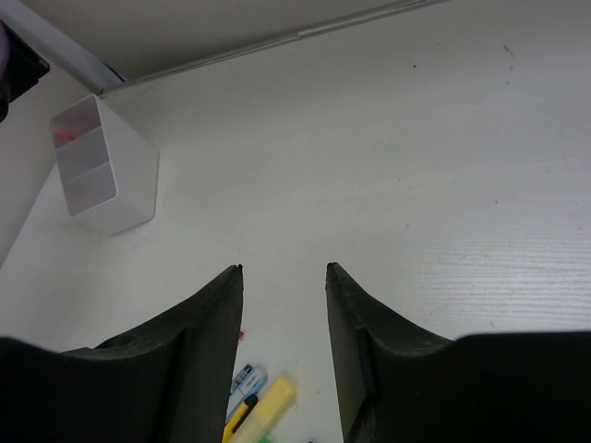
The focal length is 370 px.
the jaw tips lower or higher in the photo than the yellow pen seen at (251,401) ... Higher
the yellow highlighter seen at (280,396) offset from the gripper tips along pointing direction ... 15mm
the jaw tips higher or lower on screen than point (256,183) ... Lower
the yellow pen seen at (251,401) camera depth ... 363mm
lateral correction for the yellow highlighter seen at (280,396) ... Left
